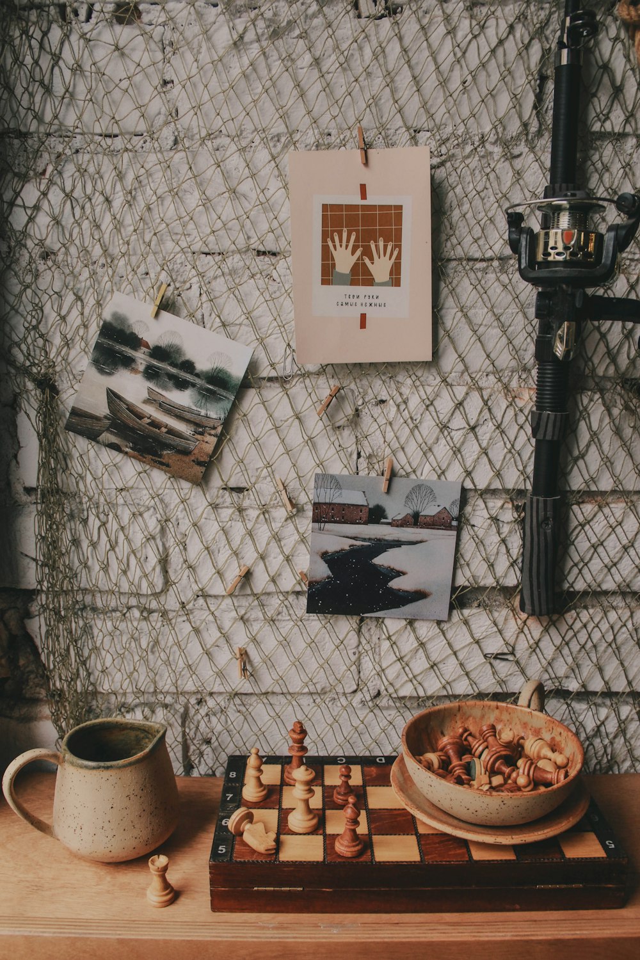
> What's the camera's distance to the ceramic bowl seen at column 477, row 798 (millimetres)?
895 mm
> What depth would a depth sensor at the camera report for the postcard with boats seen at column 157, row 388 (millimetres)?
1028 mm
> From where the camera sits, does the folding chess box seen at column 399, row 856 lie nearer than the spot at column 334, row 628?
Yep
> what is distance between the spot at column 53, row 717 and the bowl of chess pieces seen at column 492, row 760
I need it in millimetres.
433 mm
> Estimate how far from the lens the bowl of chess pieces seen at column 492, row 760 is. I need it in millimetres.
952 mm
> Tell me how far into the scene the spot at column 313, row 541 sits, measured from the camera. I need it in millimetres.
1051 mm
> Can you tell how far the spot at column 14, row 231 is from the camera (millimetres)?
1017 mm
